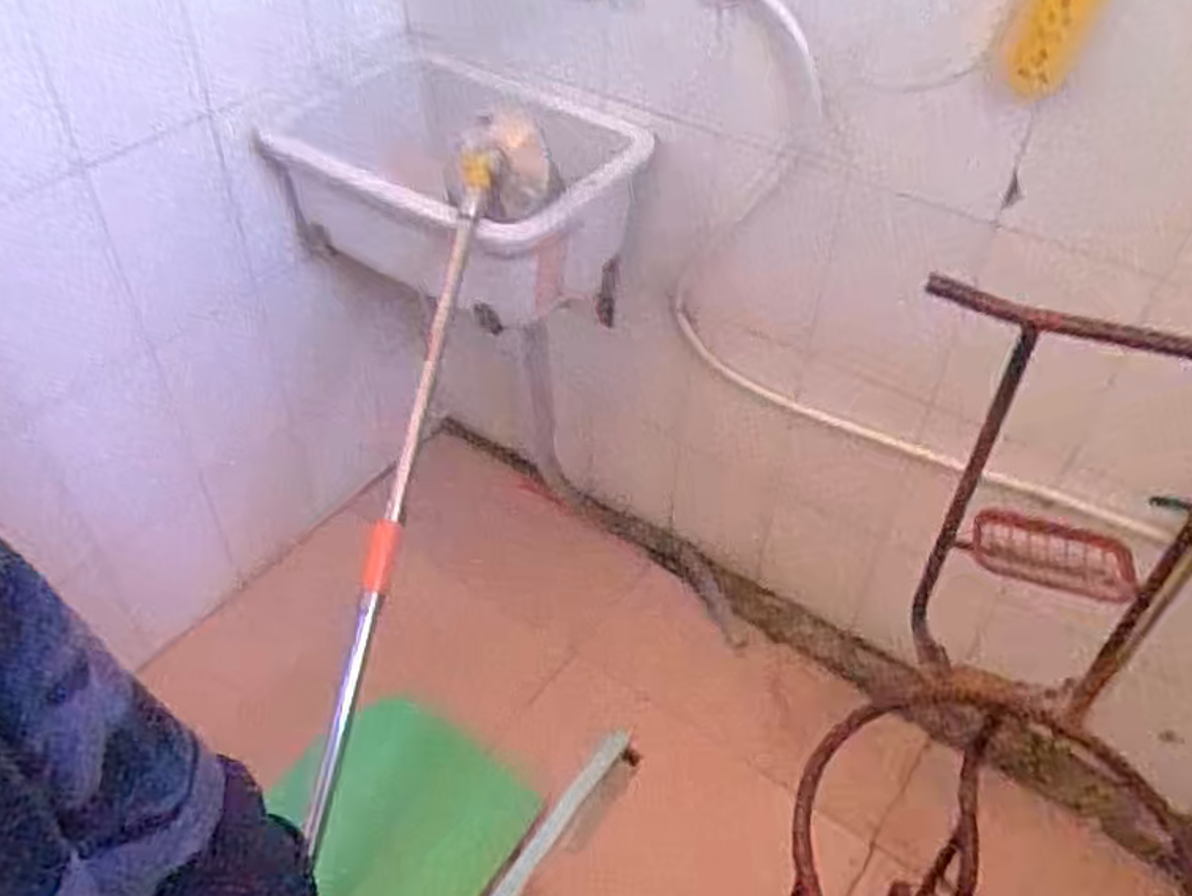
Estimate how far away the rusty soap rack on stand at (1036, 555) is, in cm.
99.3
